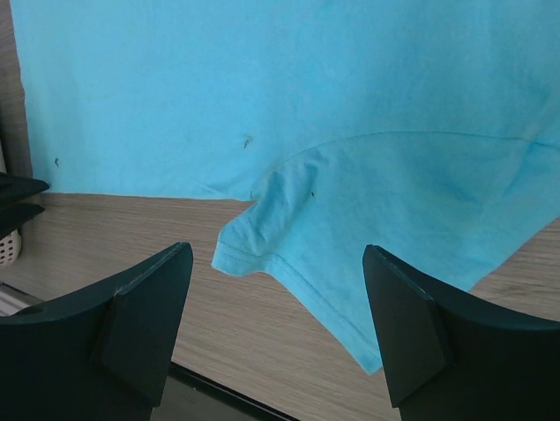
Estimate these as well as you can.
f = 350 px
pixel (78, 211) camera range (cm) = 44
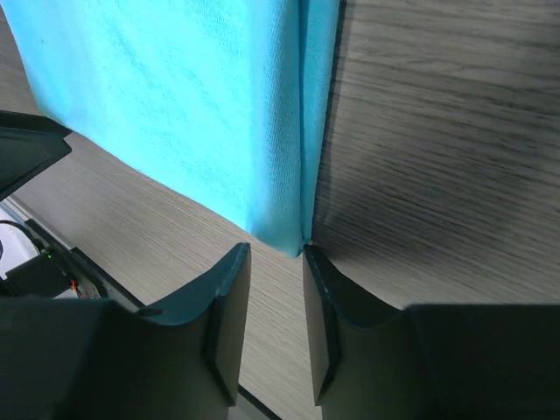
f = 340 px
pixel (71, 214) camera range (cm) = 37
